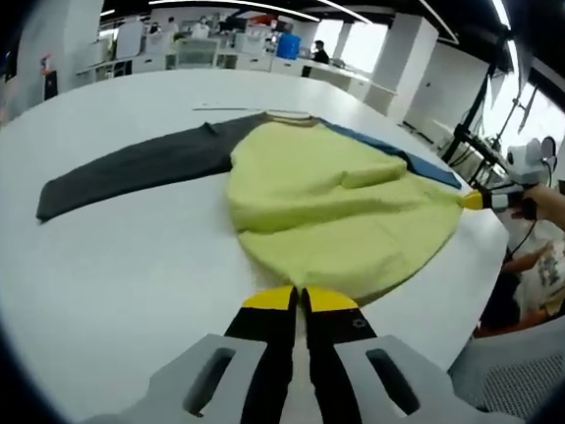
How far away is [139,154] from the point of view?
0.798 ft

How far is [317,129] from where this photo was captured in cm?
40.3

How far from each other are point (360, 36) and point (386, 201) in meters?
5.867

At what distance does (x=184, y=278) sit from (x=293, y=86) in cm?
78.5

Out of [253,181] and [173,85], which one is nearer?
[253,181]

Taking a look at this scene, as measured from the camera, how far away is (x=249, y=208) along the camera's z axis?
0.189 meters

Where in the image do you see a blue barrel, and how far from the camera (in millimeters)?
(288, 46), 1970 millimeters

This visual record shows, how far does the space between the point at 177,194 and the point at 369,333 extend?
0.222 m

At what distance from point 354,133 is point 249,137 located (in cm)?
25.6

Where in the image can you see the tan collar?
(290, 115)

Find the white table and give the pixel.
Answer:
(103, 253)

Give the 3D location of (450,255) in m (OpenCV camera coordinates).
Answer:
(0.242, 0.068, 0.227)

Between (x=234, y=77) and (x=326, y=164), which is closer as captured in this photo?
(x=326, y=164)

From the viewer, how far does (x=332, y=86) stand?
0.915 metres

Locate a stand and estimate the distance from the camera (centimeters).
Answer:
[472,145], 53.0 centimeters

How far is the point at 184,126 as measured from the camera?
328 mm

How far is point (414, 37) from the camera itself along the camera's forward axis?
2.260 metres

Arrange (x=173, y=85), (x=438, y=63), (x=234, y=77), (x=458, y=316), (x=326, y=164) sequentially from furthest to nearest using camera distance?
(x=438, y=63)
(x=234, y=77)
(x=173, y=85)
(x=326, y=164)
(x=458, y=316)

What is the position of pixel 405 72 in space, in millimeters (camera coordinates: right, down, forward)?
(2311, -2664, 2814)

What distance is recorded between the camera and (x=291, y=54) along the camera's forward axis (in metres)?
2.047

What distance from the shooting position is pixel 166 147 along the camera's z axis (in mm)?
265
